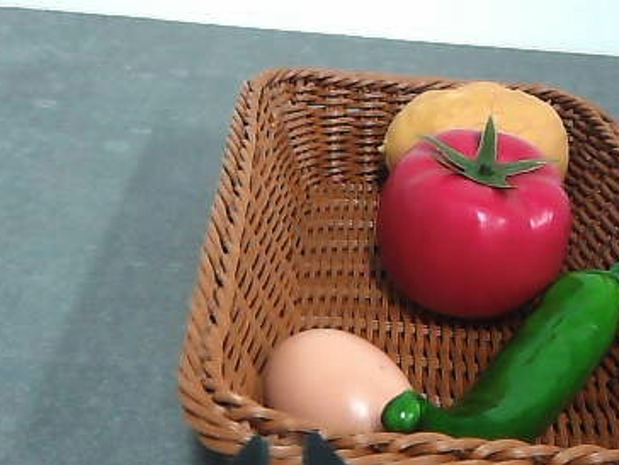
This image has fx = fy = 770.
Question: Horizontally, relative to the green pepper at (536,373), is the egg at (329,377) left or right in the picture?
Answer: left

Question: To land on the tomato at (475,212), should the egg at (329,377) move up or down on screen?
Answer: up

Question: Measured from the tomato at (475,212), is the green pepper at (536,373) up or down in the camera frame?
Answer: down

